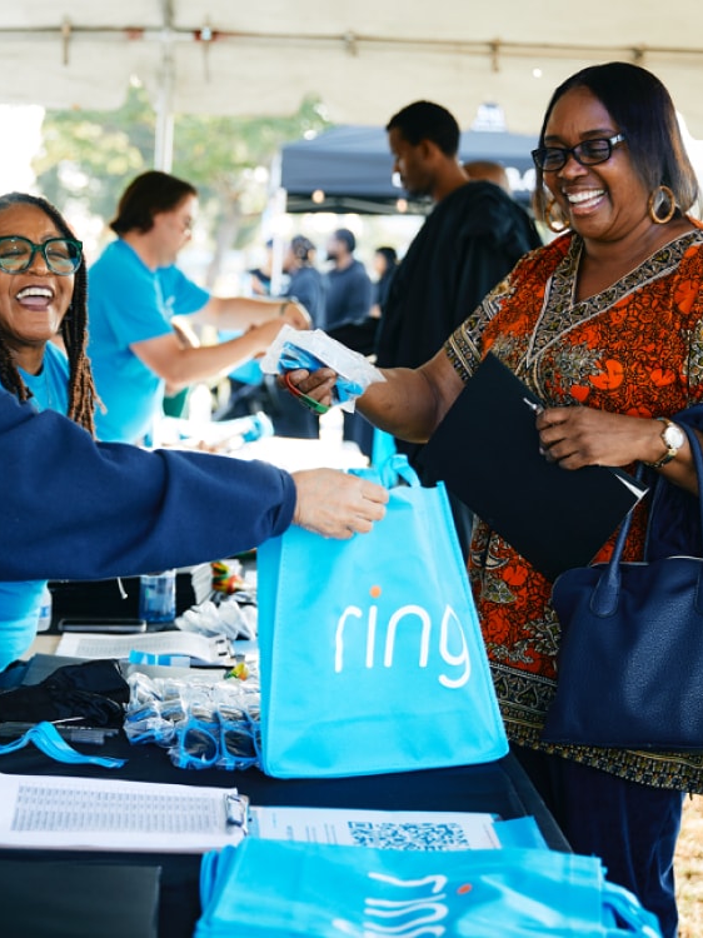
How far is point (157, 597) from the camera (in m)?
2.832
